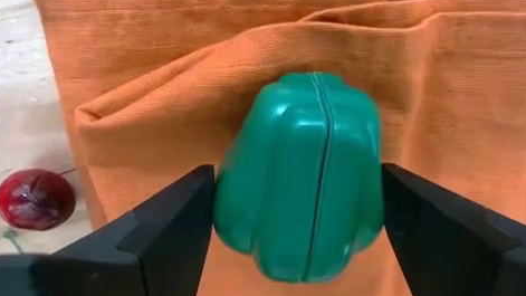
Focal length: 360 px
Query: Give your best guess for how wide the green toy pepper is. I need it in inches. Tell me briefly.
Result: Looks like 1.6 in.
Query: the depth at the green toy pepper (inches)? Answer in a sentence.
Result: Its depth is about 3.3 in.
